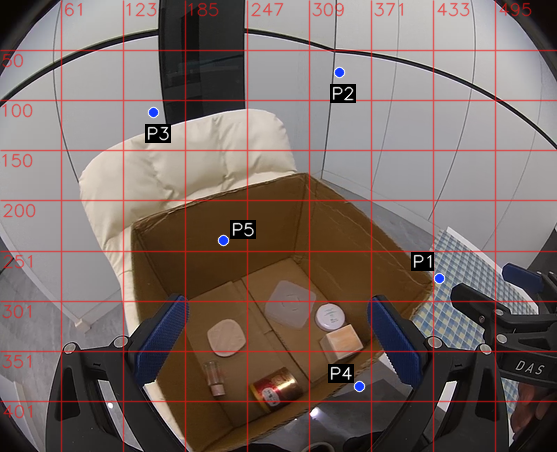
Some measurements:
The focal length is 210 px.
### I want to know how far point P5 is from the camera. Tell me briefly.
Depth: 35.2 cm.

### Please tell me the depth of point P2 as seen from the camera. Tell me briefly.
Approximately 107.5 cm.

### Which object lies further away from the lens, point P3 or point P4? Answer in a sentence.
Point P3 is further.

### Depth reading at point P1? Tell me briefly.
Somewhere near 40.4 cm.

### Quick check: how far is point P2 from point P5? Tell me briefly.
Around 140.6 cm.

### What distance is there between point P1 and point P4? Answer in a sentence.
I get 32.6 cm.

